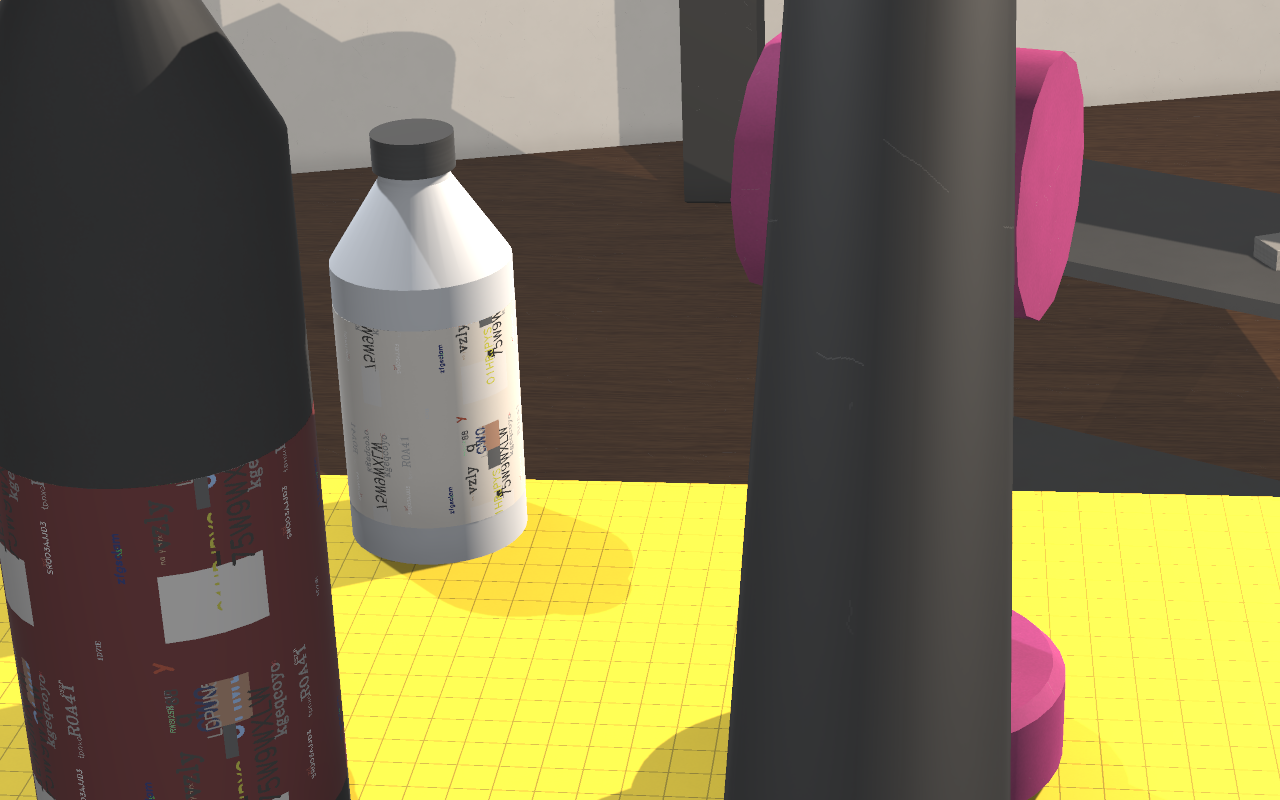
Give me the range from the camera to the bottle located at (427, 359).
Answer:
Estimated at 88.8 cm.
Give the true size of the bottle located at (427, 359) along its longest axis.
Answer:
Maybe 16.2 cm.
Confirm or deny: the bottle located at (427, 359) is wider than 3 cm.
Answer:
yes
